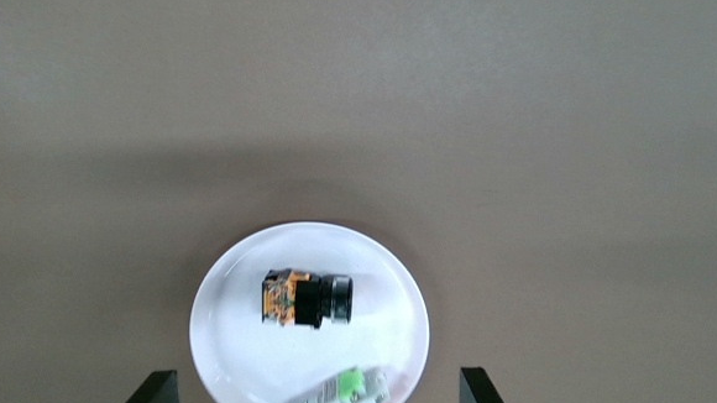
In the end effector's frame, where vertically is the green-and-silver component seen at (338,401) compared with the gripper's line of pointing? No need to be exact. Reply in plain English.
About 11 centimetres down.
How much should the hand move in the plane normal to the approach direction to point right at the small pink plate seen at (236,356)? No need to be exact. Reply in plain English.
Shift 8 centimetres left and 9 centimetres down.
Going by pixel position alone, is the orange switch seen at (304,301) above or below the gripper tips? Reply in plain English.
In the camera image, the orange switch seen at (304,301) is above the gripper tips.
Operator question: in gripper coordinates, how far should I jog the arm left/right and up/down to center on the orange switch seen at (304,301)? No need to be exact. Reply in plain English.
Shift 2 centimetres left and 3 centimetres down.
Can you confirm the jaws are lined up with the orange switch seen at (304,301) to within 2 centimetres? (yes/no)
no
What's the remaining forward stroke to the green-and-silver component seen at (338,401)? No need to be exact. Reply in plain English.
19 centimetres more.
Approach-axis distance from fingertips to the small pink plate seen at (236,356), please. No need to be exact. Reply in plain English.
Approx. 21 centimetres.
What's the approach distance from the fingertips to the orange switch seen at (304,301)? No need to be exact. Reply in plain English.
Close to 18 centimetres.
